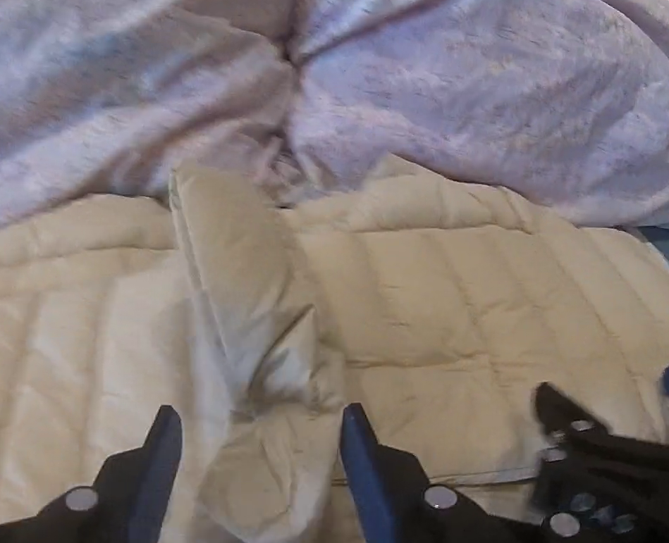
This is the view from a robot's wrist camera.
Q: Distance of the lilac duvet at (123, 63) from the lens? [mm]
A: 260 mm
Q: what is distance of pixel (498, 414) to the camera
[mm]
A: 195 mm
Q: Distance of pixel (584, 38) from camera < 100 mm? Yes or no?
A: no
Q: Between the lilac duvet at (123, 63) and pixel (526, 383), what's the distance? [mm]
A: 326 mm
Q: What depth would a depth sensor at the camera report for pixel (499, 267)? [mm]
A: 258 mm
Q: depth from camera for pixel (526, 383)
[mm]
A: 202 mm
Q: Does the camera see pixel (371, 191) at a greater distance than pixel (443, 505)? Yes or no?
A: yes
